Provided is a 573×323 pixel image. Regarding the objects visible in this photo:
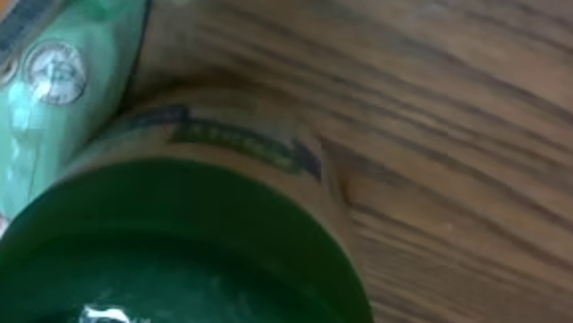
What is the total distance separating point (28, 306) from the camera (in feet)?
0.27

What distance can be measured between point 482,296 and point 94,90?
114 millimetres

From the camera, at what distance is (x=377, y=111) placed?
162mm

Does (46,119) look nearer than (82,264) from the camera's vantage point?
No

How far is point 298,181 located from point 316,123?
54 mm

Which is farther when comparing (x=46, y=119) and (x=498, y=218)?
(x=498, y=218)

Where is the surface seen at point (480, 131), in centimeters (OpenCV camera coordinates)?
(4.6, -0.7, 16.4)

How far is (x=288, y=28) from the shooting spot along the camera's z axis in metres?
0.15

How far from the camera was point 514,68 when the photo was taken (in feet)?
0.52

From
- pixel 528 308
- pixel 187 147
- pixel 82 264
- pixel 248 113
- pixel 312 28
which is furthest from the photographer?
pixel 528 308

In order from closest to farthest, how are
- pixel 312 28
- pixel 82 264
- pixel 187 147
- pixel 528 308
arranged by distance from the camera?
pixel 82 264
pixel 187 147
pixel 312 28
pixel 528 308

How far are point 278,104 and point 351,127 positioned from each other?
0.062ft

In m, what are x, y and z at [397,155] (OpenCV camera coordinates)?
(0.027, -0.001, 0.166)

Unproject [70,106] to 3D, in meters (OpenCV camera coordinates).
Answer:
(-0.048, -0.012, 0.138)

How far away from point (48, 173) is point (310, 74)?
66 millimetres

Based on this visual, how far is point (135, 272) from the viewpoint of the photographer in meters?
0.08

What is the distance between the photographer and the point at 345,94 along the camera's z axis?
16.0 centimetres

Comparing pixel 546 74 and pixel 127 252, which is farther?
pixel 546 74

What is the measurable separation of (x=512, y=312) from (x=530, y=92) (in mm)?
59

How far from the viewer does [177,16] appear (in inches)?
6.03

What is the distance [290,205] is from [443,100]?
0.08 meters

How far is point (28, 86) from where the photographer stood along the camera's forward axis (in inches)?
5.31

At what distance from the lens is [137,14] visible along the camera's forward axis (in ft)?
0.48
